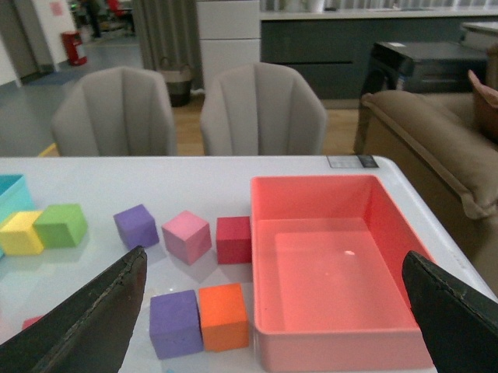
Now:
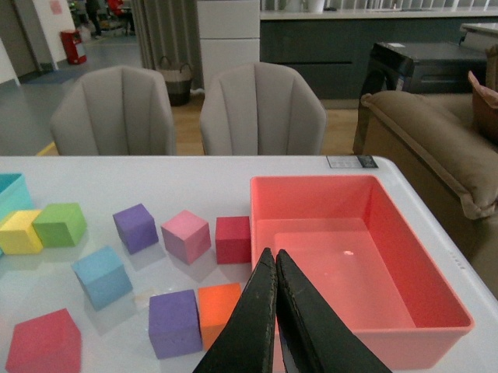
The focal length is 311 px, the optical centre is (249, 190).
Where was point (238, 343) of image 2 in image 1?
on the gripper
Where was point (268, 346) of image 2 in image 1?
on the gripper
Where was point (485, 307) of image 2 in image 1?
out of view
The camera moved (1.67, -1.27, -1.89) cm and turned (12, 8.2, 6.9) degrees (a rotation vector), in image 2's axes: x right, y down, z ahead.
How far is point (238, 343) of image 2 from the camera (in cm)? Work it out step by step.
Match in image 1: it moves with the camera, so can't triangulate
Depth: about 6.2 cm
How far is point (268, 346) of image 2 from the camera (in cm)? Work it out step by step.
Match in image 1: it moves with the camera, so can't triangulate
Depth: about 6.2 cm
